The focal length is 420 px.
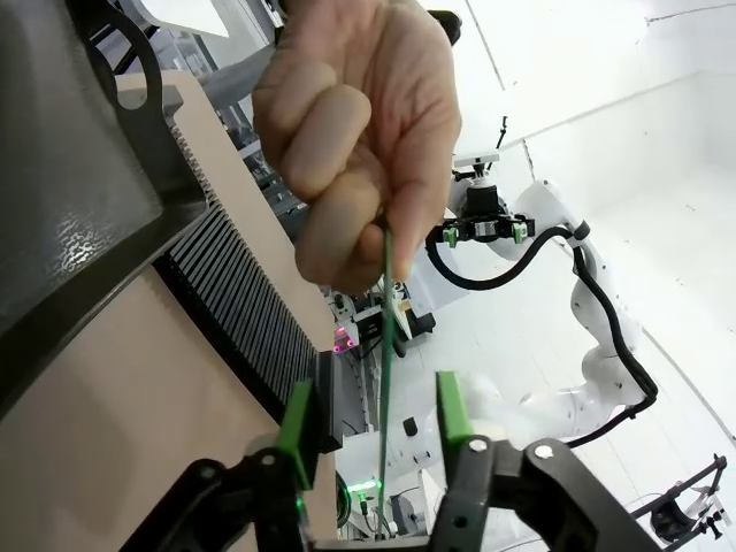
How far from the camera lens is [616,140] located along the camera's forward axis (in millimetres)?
4092

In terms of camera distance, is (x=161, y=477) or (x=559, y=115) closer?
(x=161, y=477)

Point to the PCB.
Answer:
[388,334]

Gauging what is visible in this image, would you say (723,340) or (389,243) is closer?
(389,243)

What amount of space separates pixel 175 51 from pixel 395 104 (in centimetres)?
337.1

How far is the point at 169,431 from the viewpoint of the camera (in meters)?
0.29

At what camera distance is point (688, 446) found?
2.09 meters

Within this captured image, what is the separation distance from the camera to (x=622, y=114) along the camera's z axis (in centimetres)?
391.3

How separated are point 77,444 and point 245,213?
481mm

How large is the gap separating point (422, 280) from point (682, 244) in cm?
311.5

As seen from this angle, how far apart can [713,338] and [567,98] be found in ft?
9.35

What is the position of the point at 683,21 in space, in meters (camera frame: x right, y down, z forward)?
(3.759, -3.100, 3.168)

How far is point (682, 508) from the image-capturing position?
33.94 inches

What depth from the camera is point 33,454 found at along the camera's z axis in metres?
0.17

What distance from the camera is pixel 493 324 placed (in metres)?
4.05

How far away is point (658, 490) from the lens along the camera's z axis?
200.0 centimetres

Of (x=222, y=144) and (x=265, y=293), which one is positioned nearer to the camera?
(x=265, y=293)

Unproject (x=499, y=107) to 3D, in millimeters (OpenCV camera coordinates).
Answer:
(1369, -1808, 3917)
